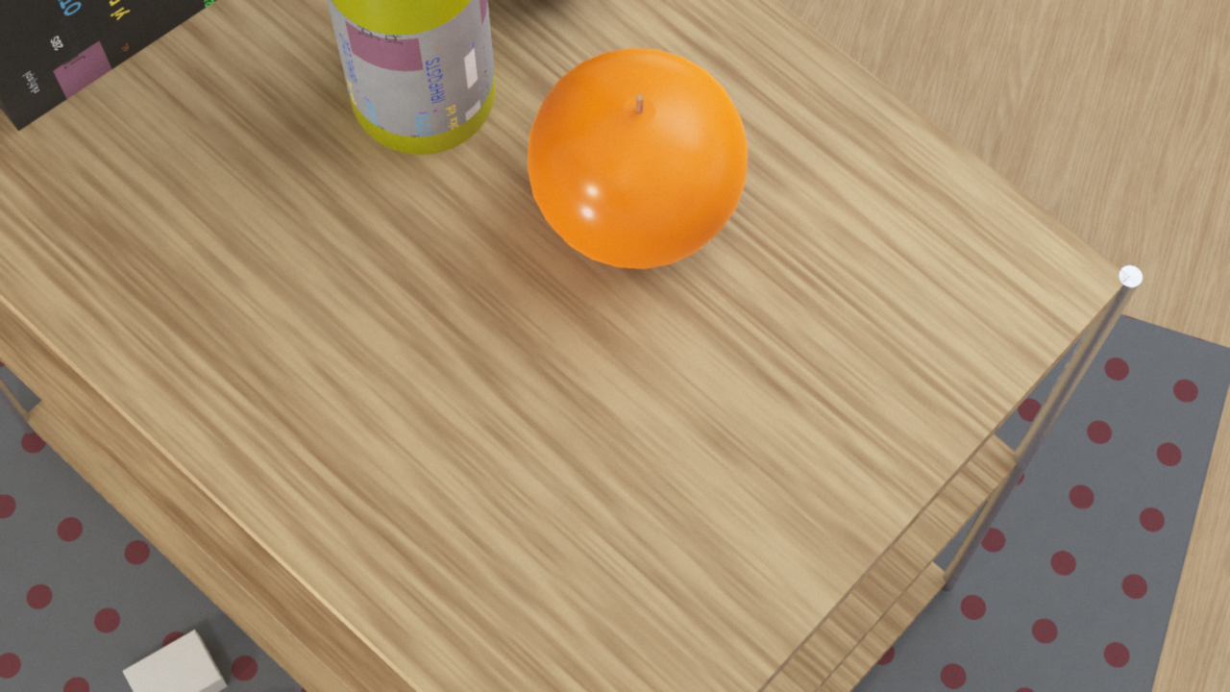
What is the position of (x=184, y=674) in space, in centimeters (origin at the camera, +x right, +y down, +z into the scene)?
(-23.9, 18.2, 116.4)

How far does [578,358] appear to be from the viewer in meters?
0.776

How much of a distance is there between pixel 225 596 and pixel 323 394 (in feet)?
1.472

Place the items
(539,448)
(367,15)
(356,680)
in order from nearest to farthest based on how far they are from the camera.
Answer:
(367,15) → (539,448) → (356,680)

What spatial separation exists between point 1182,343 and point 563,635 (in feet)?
2.114

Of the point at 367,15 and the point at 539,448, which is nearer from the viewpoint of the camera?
the point at 367,15

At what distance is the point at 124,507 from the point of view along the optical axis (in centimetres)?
120.5

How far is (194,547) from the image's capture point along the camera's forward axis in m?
1.197

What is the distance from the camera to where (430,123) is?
783 millimetres

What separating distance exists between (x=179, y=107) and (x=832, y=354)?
269mm

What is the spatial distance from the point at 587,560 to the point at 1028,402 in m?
0.564

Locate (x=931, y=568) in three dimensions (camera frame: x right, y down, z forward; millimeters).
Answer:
(180, 127, 1195)

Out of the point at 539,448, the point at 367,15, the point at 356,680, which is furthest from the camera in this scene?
the point at 356,680

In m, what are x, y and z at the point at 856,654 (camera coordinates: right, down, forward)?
(0.135, 0.173, 1.177)

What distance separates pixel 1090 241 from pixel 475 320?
1367 millimetres

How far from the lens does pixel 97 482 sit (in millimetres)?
1210

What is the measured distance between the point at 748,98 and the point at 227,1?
209 millimetres

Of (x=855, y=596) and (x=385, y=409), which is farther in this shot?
(x=855, y=596)

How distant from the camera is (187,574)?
119.1cm

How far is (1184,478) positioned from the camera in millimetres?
1232

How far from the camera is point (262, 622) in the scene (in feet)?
3.875

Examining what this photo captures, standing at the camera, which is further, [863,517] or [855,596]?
[855,596]

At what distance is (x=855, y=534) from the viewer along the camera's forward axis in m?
0.752
